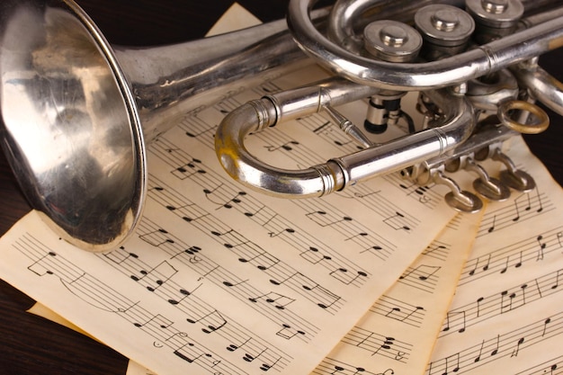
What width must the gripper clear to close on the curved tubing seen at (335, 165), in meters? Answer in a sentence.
To fit around the curved tubing seen at (335, 165), the fingers should spread 0.049 meters.
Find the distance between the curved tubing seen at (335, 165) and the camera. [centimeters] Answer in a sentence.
The curved tubing seen at (335, 165) appears at a camera distance of 53.8 centimeters.
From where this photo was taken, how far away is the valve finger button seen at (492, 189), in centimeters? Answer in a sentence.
The camera sees the valve finger button seen at (492, 189) at a depth of 60.3 centimeters.
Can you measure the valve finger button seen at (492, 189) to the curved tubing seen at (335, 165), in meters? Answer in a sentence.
Between the valve finger button seen at (492, 189) and the curved tubing seen at (335, 165), the distance is 0.104 meters.
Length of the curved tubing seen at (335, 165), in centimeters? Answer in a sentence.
Based on the photo, the length of the curved tubing seen at (335, 165) is estimated at 11.6 centimeters.
